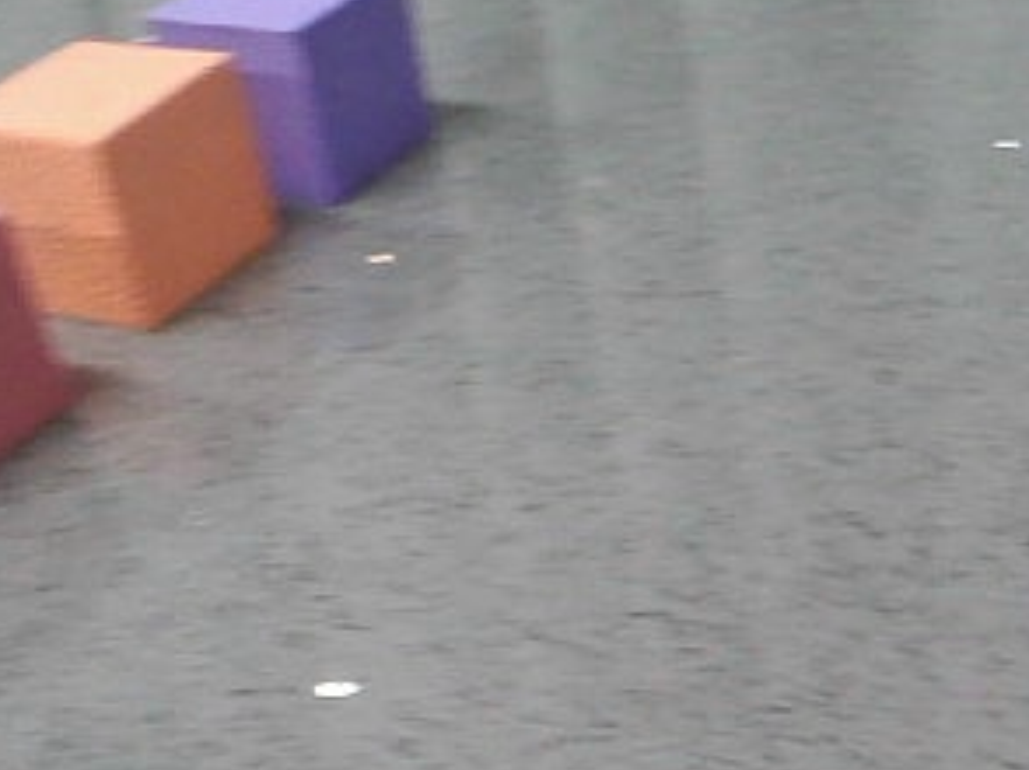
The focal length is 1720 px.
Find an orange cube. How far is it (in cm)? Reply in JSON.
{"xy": [120, 162], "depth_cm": 47.9}
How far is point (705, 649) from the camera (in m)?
0.366
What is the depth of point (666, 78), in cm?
61.4
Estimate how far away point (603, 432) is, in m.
0.436
